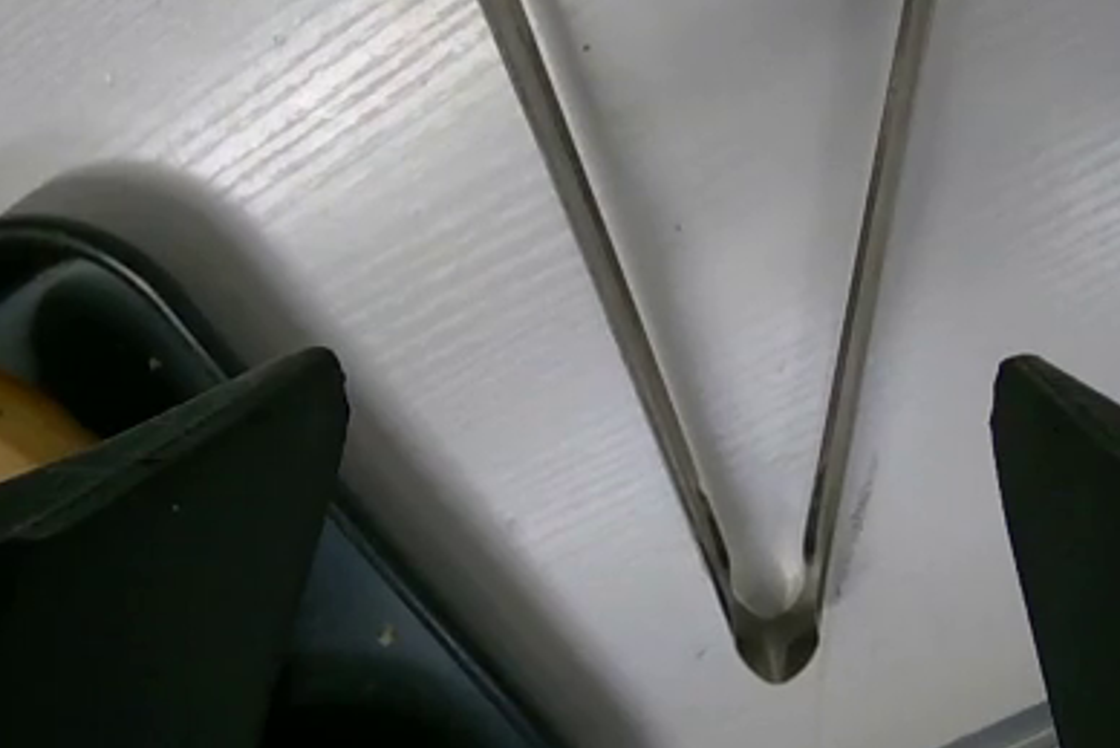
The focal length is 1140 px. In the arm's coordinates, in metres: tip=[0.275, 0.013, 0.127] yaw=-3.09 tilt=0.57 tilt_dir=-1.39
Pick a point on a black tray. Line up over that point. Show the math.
Black tray: at (36, 298)
Spot straight below the gripper: (725, 167)
Gap right in the picture ≈ -0.163 m
Gap up in the picture ≈ -0.033 m
Picture right, in the arm's axes = (cos(yaw), sin(yaw)) = (cos(-3.09), sin(-3.09)) = (-0.999, -0.052)
Picture up, in the arm's axes = (-sin(yaw), cos(yaw)) = (0.052, -0.999)
Move = gap right × picture right + gap up × picture up = -0.163 × (-0.999, -0.052) + (-0.033) × (0.052, -0.999) = (0.161, 0.041) m
New position = tip + move = (0.275, 0.013) + (0.161, 0.041) = (0.436, 0.054) m
Length of the move = √(0.161² + 0.041²) = 0.166 m
Lined up already (within 0.02 m)? 0.166 ≥ 0.02, so no
